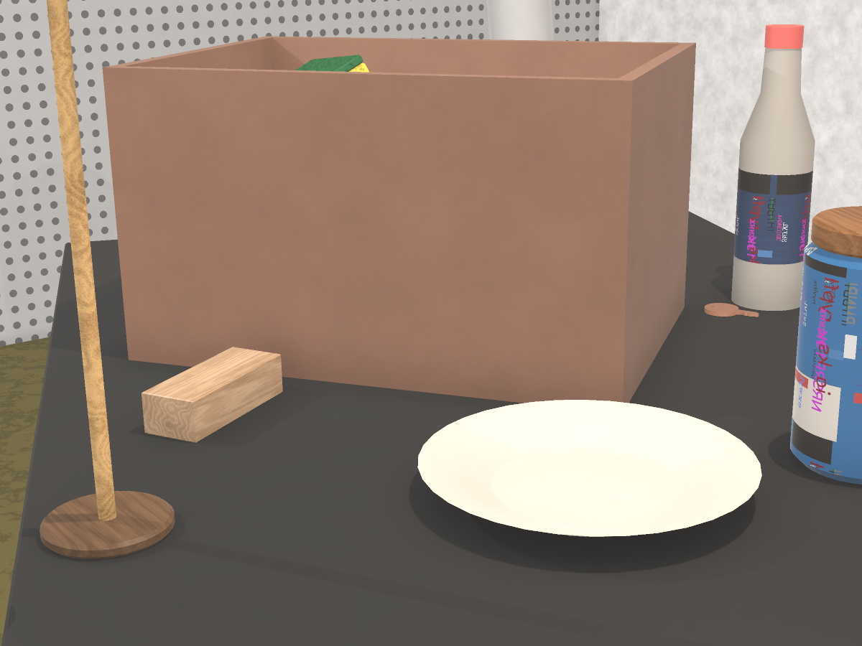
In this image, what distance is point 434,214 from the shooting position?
86.9 centimetres

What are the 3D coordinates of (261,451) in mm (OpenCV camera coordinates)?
(-106, 81, 812)

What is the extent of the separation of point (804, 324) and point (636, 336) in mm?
155

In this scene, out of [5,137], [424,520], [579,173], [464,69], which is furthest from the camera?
[5,137]

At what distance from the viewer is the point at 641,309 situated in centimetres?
89.9

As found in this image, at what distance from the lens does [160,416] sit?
834 millimetres

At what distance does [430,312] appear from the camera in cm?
89.1

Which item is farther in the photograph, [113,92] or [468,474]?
[113,92]

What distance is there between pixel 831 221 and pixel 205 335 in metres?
0.457

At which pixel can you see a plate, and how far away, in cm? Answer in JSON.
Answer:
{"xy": [589, 468], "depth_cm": 77.0}

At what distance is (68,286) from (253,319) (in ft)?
1.074

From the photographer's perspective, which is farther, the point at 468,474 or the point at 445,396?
the point at 445,396

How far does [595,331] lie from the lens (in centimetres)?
85.5

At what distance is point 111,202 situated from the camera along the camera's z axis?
4152mm

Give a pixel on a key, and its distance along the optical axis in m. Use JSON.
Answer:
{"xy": [726, 310], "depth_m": 1.075}

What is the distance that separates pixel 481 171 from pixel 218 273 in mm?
217

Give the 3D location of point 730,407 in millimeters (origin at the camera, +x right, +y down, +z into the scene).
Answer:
(201, 57, 873)

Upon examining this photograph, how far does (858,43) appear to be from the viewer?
4.153m

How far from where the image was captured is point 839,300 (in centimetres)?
72.4
